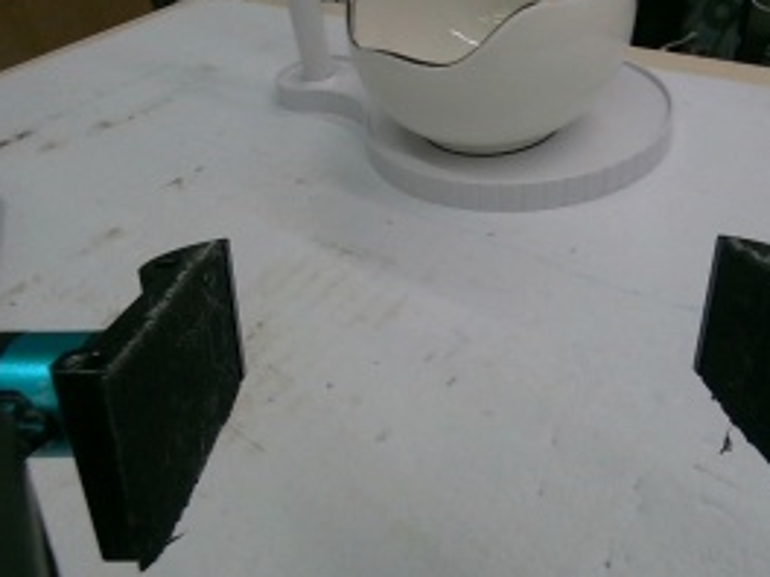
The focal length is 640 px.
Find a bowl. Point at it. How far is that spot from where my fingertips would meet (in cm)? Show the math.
Where the fingertips would meet: at (469, 359), depth ≈ 11.2 cm
Bowl: at (456, 71), depth ≈ 25.7 cm
Forward = object depth - fingertip depth = 25.7 - 11.2 = 14.5 cm
Right of the fingertips ≈ 0.7 cm
Down from the fingertips ≈ -10.7 cm
Distance = √(forward² + right² + down²) = √(14.5² + 0.7² + (-10.7)²) = 18.0 cm
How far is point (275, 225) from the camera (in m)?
0.31
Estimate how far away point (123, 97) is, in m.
0.46
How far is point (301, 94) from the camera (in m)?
0.40
